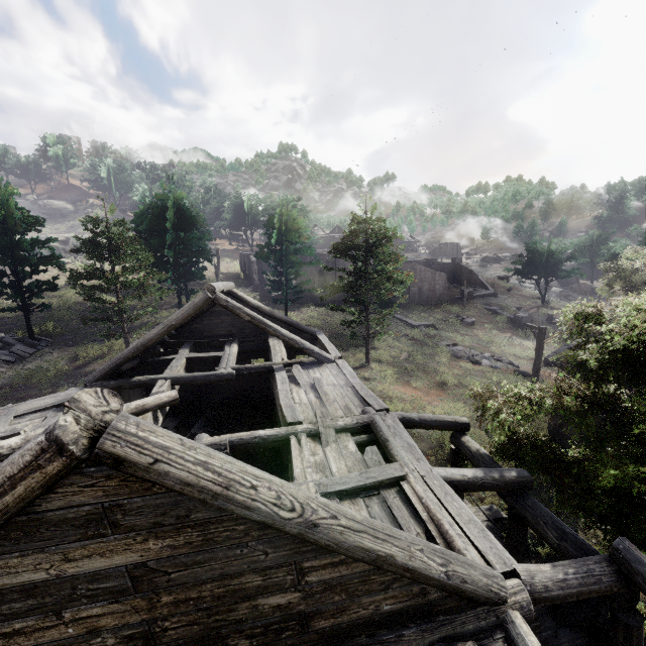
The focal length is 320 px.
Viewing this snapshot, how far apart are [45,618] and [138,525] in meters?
1.21

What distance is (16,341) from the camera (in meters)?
22.0

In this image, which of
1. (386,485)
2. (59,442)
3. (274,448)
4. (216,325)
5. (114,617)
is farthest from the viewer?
(216,325)

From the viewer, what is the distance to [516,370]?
2377cm

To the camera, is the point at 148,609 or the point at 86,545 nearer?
the point at 86,545

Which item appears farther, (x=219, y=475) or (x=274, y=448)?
(x=274, y=448)

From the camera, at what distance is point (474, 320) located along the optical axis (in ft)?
128

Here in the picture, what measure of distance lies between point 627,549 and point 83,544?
23.3 feet

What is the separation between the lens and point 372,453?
7.38 metres

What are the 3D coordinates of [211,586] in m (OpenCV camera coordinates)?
(-1.11, 2.62, 3.20)

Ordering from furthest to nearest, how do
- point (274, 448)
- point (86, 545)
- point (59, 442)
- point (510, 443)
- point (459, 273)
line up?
point (459, 273) > point (274, 448) > point (510, 443) > point (86, 545) > point (59, 442)

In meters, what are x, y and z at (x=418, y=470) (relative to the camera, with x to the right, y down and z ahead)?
(1.95, 3.02, 6.60)

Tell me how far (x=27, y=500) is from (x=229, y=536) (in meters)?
1.67

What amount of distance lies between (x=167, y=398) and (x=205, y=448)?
7.40 meters

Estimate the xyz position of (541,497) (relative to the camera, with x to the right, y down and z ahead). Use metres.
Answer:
(8.35, 6.65, 12.34)

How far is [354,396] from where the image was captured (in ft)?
33.1

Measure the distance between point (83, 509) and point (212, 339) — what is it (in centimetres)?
1408

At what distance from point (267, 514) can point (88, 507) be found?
1527 millimetres

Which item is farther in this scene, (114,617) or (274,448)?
(274,448)

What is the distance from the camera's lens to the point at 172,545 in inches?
118

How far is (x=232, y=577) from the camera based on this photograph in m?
3.23

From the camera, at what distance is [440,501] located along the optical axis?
19.2 ft

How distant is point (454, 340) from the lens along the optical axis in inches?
1250
